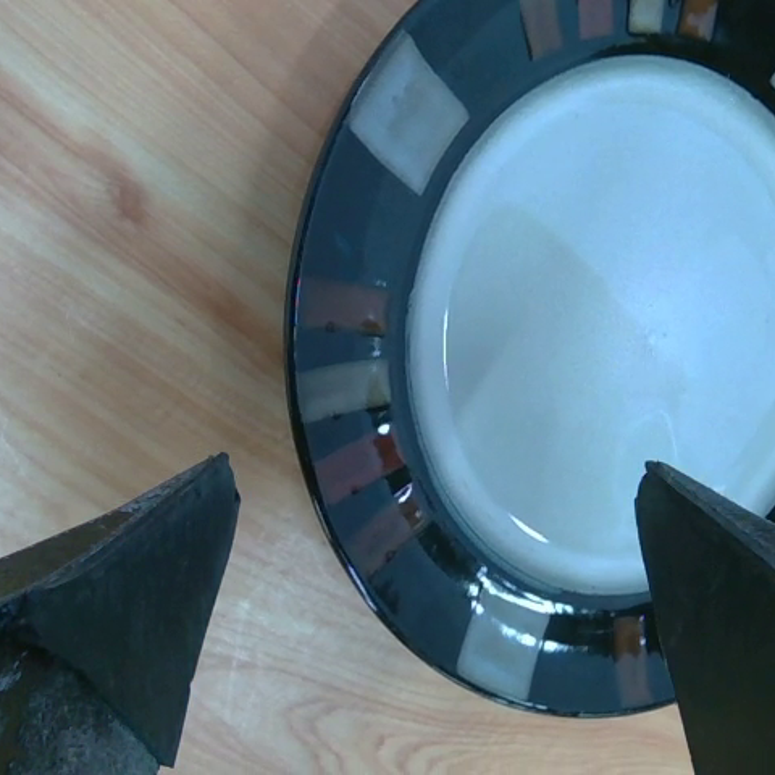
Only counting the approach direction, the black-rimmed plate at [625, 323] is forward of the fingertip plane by 7 cm.
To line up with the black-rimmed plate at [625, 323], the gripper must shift right.
